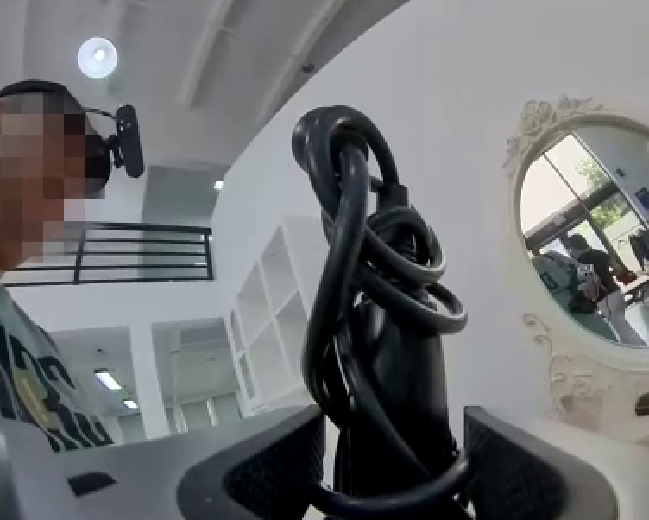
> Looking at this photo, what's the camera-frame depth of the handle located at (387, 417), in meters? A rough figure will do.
Looks like 0.09 m.
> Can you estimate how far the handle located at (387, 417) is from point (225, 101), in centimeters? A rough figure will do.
Best guess: 556 cm.
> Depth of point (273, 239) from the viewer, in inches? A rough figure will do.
About 46 in.
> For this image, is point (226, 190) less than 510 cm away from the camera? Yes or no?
Yes.
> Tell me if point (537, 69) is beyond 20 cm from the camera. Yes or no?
Yes.
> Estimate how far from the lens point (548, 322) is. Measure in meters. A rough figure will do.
Close to 0.45 m.
